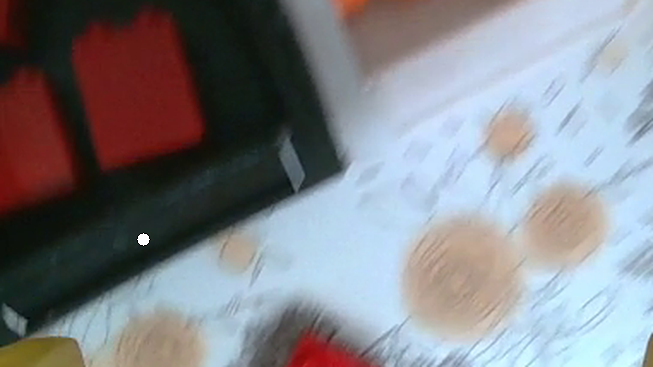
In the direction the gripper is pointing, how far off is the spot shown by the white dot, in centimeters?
8.6 cm.
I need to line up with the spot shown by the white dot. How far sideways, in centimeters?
Left by 6.2 cm.
